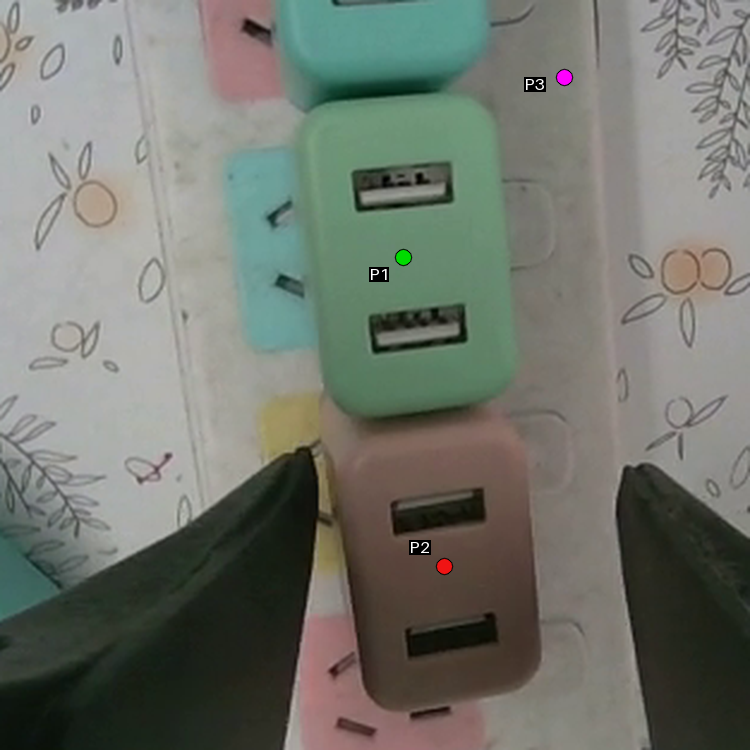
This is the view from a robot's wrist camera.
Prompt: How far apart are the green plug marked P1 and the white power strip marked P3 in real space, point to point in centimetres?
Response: 6.3cm.

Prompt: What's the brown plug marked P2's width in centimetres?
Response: 2.5cm.

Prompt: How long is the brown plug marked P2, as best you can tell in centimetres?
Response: 4.0cm.

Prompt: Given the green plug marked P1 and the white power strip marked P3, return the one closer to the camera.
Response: The green plug.

